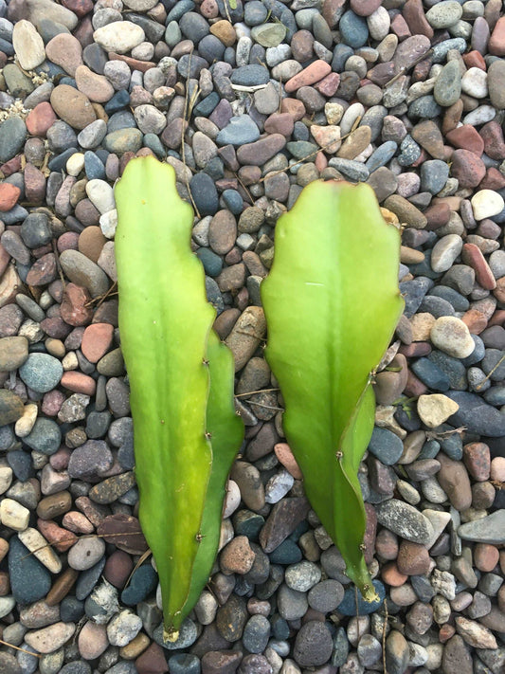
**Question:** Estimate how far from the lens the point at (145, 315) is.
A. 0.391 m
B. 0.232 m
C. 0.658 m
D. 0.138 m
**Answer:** A.

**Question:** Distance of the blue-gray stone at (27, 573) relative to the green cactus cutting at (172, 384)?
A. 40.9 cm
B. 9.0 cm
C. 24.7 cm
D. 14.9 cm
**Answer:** D.

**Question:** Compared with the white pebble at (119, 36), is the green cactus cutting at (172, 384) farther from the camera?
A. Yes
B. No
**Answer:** B.

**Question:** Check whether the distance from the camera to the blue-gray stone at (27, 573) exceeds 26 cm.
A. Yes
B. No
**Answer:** A.

